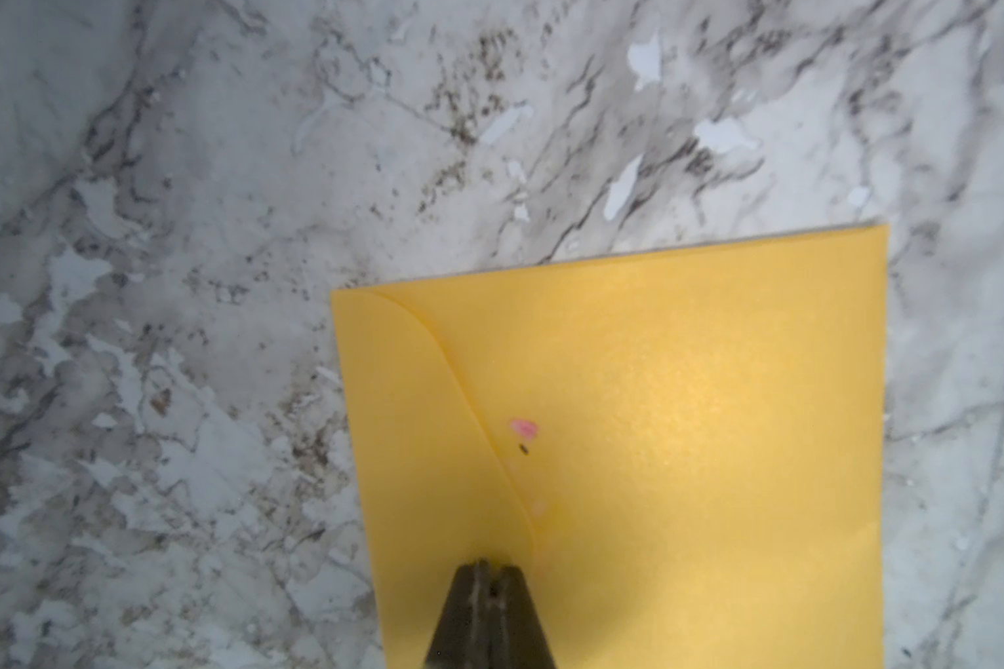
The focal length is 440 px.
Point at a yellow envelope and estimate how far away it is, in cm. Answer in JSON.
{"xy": [666, 409], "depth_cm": 8.7}
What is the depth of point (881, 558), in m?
0.092
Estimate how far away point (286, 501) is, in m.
0.095
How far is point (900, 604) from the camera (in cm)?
9.4
